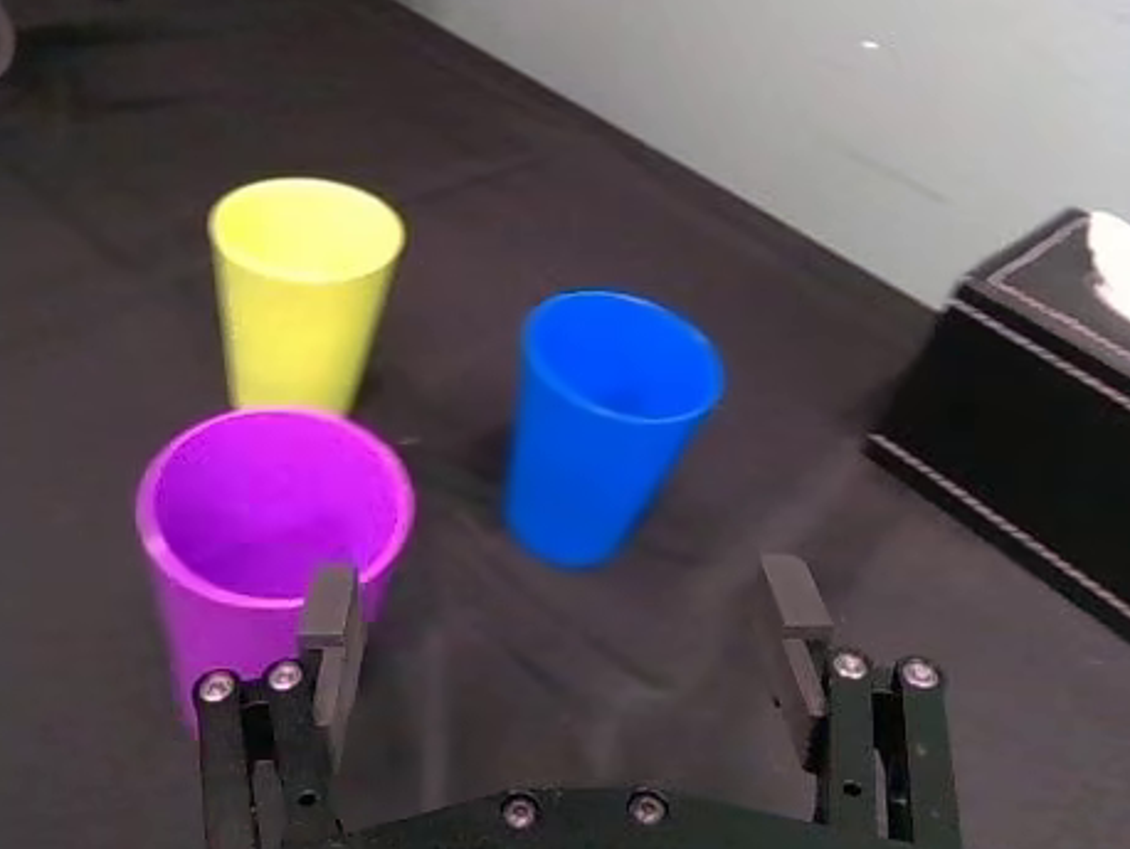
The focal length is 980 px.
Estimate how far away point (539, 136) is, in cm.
62.1
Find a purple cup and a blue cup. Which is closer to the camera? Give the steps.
Purple cup: at (257, 499), depth: about 27.4 cm
Blue cup: at (620, 378), depth: about 35.2 cm
Depths: 27.4 < 35.2
Closer: purple cup
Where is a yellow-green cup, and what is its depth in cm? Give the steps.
Position in the image: (302, 248)
Edge pixels: (217, 288), (382, 300)
Apparent size = sqrt((382 - 217)^2 + (300 - 288)^2) = 165 px
Physical size: about 5.6 cm
Depth = focal length * physical size / apparent size = 980 * 5.6 / 165 = 33.3 cm
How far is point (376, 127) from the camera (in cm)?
58.9
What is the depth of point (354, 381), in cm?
36.7
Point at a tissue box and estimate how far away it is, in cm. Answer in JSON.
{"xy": [1096, 450], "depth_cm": 35.0}
